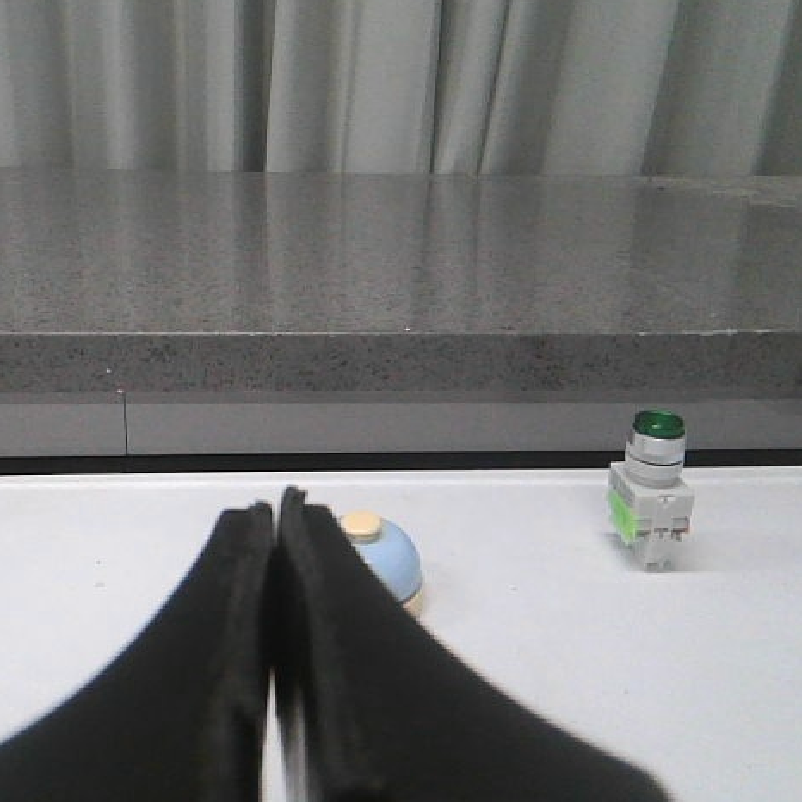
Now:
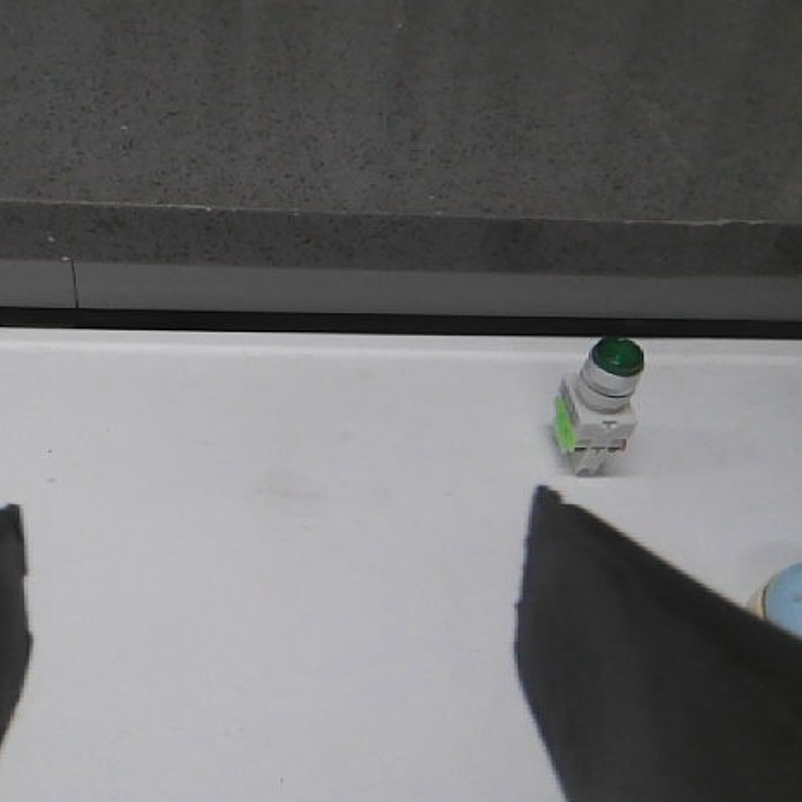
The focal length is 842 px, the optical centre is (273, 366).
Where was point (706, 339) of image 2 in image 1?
[748, 465]
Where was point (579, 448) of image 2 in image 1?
[641, 532]
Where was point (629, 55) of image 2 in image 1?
[615, 248]
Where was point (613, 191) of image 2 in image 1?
[623, 316]
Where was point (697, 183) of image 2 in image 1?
[700, 309]
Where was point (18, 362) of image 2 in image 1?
[68, 497]
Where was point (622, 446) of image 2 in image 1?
[685, 527]
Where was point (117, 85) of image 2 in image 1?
[167, 273]
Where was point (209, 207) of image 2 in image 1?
[252, 332]
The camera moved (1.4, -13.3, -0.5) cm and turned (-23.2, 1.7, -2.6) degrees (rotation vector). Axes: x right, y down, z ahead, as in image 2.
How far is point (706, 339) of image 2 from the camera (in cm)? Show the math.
In image 1: (748, 465)
Lens distortion: small
With the camera's turn undone = (748, 465) rotated by (23.2, -1.7, 2.6) degrees = (732, 140)
Disparity in y = 140 - 339 = -199 px
Pixels from centre = 140 - 366 = -226 px
Depth = (focal length * move down - pixels from centre * move ahead) / disparity = (842 * (-13.3) - (-226) * (-0.5)) / (-199) = (-11198.6 - 113) / (-199) = -11311.6 / (-199) = 56.8 cm
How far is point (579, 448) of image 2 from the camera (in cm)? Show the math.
In image 1: (641, 532)
Lens distortion: small
With the camera's turn undone = (641, 532) rotated by (23.2, -1.7, 2.6) degrees = (611, 202)
Disparity in y = 202 - 448 = -246 px
Pixels from centre = 202 - 366 = -164 px
Depth = (focal length * move down - pixels from centre * move ahead) / disparity = (842 * (-13.3) - (-164) * (-0.5)) / (-246) = (-11198.6 - 82) / (-246) = -11280.6 / (-246) = 45.9 cm
